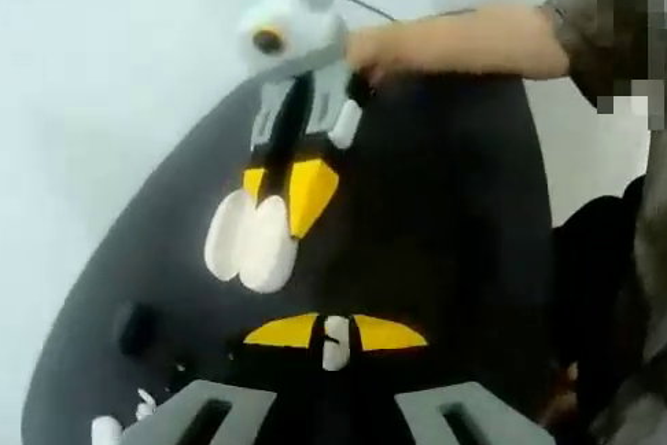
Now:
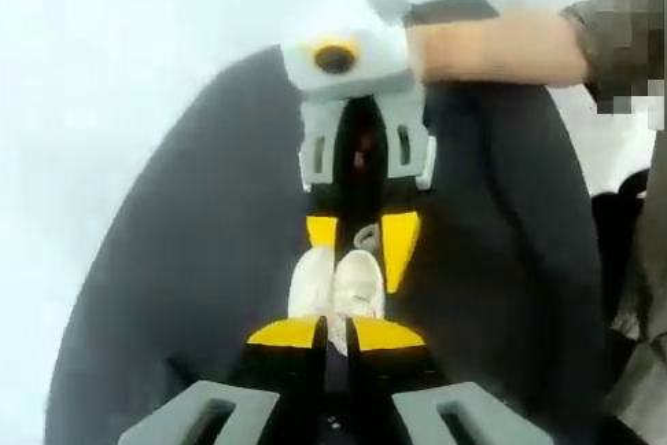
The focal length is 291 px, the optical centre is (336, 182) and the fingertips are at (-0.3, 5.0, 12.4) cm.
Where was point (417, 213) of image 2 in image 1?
[334, 169]
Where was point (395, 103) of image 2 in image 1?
[324, 76]
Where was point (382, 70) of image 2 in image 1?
[312, 48]
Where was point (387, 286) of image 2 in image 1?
[290, 226]
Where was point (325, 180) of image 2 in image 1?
[264, 141]
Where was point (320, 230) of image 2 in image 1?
[250, 180]
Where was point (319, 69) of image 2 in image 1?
[259, 51]
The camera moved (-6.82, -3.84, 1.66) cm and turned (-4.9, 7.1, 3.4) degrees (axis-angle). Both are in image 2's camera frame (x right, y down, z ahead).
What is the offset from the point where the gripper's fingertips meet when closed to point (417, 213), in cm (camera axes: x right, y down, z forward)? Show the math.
Same point in image 1: (334, 169)
Lens distortion: small
With the camera's turn undone = (334, 169) rotated by (4.9, -7.1, -3.4) degrees = (296, 145)
Disparity in x = 296 − 417 = -121 px
Pixels from centre = 296 − 336 = -40 px
Depth = (focal length × move right − pixels from centre × move ahead) / disparity = (291 × (-6.82) − (-40) × 1.66) / (-121) = (-1984.62 − (-66.4)) / (-121) = -1918.22 / (-121) = 15.9 cm
Right of the camera ≈ 4.6 cm
Down from the camera ≈ 1.8 cm
From the fingertips = (right, down, depth) − fingertips = (4.6, 1.8, 15.9) − (-0.3, 5.0, 12.4) = (4.9, -3.2, 3.5) cm
Would the fingertips close on that exact spot? no
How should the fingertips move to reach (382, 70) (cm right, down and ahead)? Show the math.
Same point in image 1: (312, 48)
Lens distortion: small
With the camera's turn undone = (312, 48) rotated by (4.9, -7.1, -3.4) degrees = (264, 16)
Disparity in x = 264 − 382 = -118 px
Pixels from centre = 264 − 336 = -72 px
Depth = (focal length × move right − pixels from centre × move ahead) / disparity = (291 × (-6.82) − (-72) × 1.66) / (-118) = (-1984.62 − (-119.52)) / (-118) = -1865.1 / (-118) = 15.8 cm
Right of the camera ≈ 2.6 cm
Down from the camera ≈ -6.4 cm
From the fingertips = (right, down, depth) − fingertips = (2.6, -6.4, 15.8) − (-0.3, 5.0, 12.4) = (2.9, -11.4, 3.4) cm
Would the fingertips close on that exact spot? no
